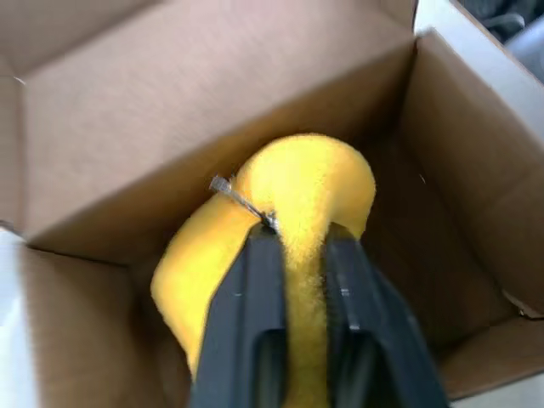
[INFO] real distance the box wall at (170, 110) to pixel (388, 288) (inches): 3.4
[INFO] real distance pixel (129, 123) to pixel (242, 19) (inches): 2.2
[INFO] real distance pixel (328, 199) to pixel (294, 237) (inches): 0.6
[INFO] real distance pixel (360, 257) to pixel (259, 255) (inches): 0.8
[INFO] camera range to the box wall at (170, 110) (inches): 4.3
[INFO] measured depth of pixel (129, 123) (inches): 4.4
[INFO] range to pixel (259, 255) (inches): 2.8
